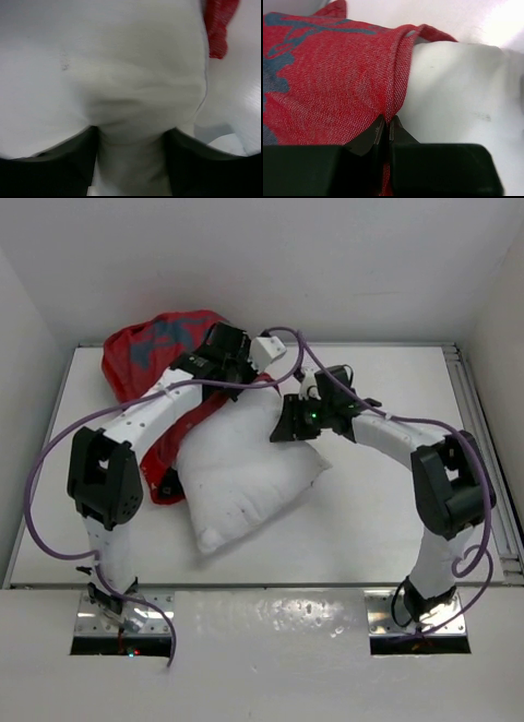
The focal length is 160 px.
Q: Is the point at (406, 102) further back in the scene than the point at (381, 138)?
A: Yes.
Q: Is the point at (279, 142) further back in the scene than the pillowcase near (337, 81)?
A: Yes.
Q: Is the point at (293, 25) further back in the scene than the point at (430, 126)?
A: Yes.
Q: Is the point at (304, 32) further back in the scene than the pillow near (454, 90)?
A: Yes.
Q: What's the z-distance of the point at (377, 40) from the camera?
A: ~15.4cm.
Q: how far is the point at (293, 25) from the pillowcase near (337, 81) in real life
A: ~15.2cm.
